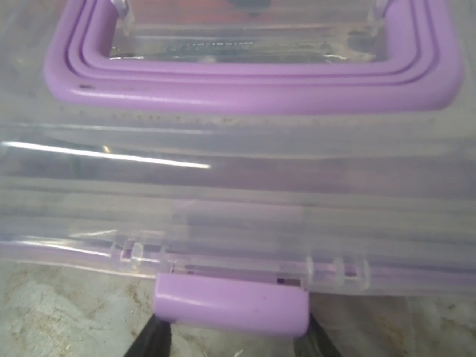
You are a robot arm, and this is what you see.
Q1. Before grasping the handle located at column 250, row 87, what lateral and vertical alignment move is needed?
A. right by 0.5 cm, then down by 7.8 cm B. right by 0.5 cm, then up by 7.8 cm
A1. B. right by 0.5 cm, then up by 7.8 cm

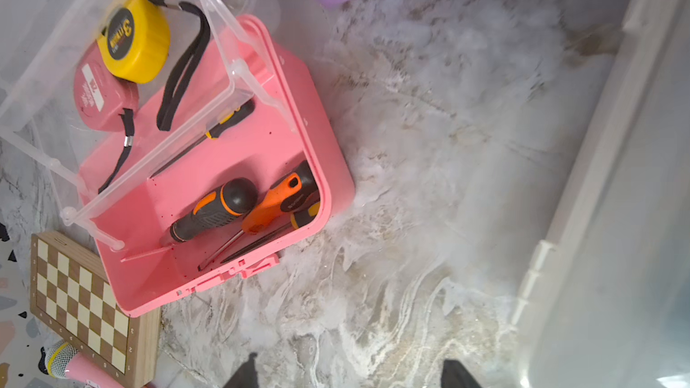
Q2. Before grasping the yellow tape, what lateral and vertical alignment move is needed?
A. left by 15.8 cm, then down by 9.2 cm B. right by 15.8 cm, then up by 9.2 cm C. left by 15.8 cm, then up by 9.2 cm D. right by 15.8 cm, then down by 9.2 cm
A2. C. left by 15.8 cm, then up by 9.2 cm

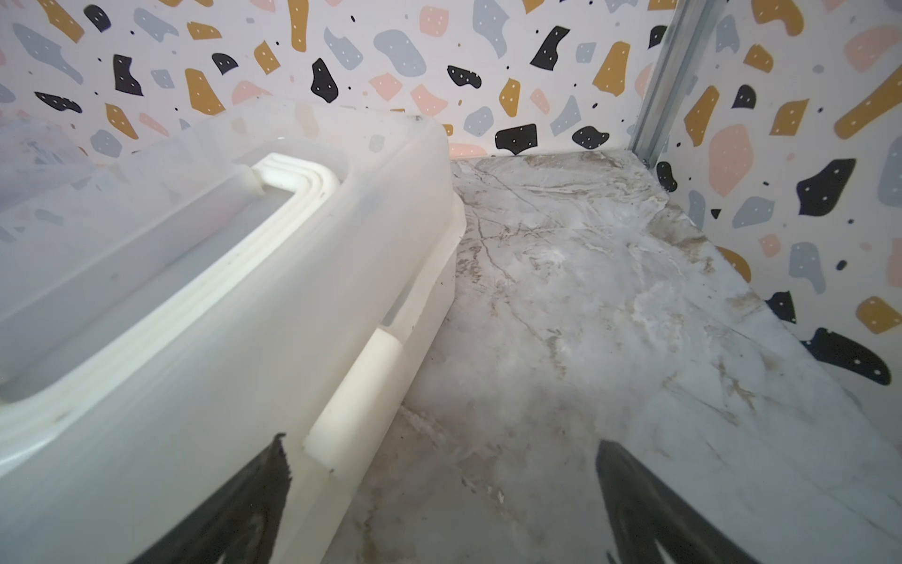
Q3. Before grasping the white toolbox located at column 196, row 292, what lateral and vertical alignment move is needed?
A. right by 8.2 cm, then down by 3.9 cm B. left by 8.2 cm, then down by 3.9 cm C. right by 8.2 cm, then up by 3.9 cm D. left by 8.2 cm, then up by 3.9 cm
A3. D. left by 8.2 cm, then up by 3.9 cm

